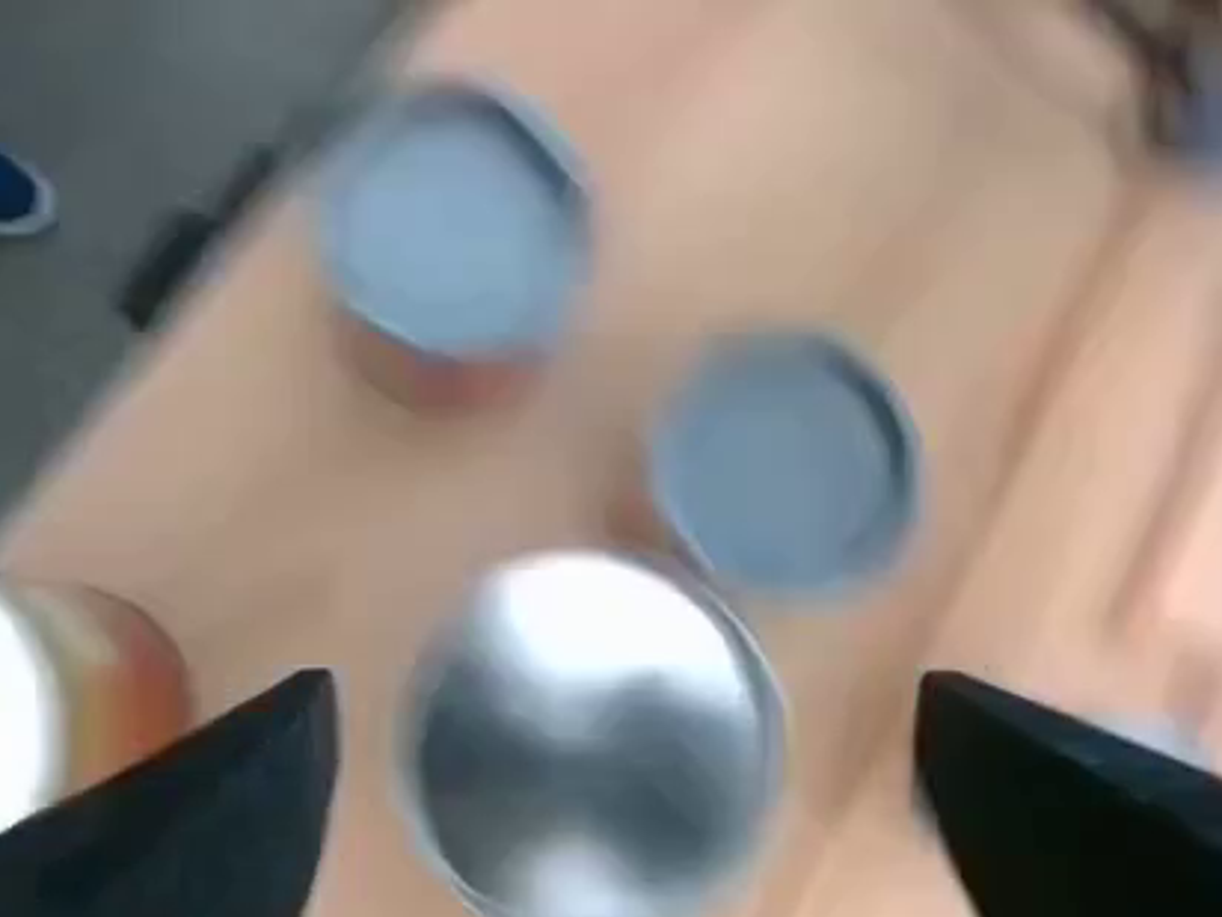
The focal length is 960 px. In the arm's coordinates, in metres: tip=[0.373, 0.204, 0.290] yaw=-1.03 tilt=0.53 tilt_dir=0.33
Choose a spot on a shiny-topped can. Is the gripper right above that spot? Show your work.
Shiny-topped can: at (591, 740)
Spot straight below the gripper: (564, 700)
Gap right in the picture ≈ 0.005 m
Gap up in the picture ≈ -0.007 m
Picture right, in the arm's axes = (cos(yaw), sin(yaw)) = (cos(-1.03), sin(-1.03)) = (0.515, -0.857)
Picture up, in the arm's axes = (-sin(yaw), cos(yaw)) = (0.857, 0.515)
Move = gap right × picture right + gap up × picture up = 0.005 × (0.515, -0.857) + (-0.007) × (0.857, 0.515) = (-0.003, -0.008) m
New position = tip + move = (0.373, 0.204) + (-0.003, -0.008) = (0.370, 0.196) m
Length of the move = √((-0.003)² + (-0.008)²) = 0.009 m
Lined up (within 0.02 m)? 0.009 < 0.02, so yes
